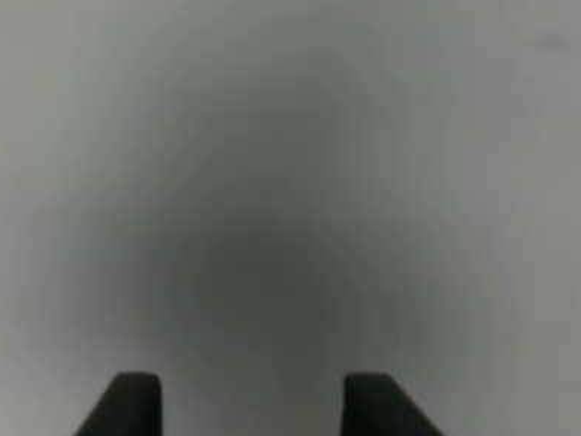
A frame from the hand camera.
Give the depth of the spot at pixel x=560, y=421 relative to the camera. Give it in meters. Approx. 0.322 m.
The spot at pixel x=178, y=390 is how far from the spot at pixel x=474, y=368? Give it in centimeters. Approx. 10.3 cm.
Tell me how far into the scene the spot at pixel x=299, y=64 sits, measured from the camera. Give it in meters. Approx. 0.347 m.
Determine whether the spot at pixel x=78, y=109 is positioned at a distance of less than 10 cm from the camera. No.
